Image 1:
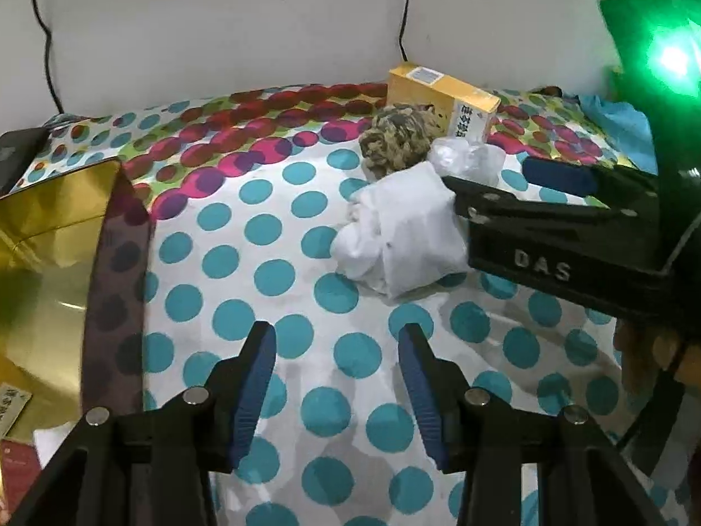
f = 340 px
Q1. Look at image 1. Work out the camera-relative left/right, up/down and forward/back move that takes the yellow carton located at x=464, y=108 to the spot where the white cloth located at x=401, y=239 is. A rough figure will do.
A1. left: 6 cm, down: 10 cm, back: 7 cm

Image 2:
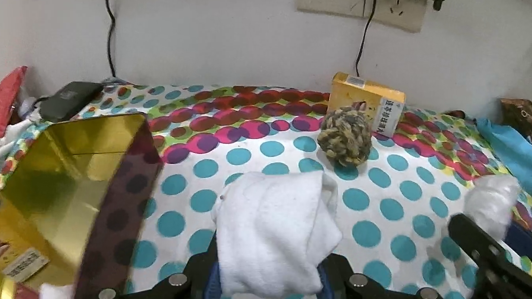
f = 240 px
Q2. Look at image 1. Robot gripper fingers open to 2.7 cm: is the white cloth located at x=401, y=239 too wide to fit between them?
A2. yes

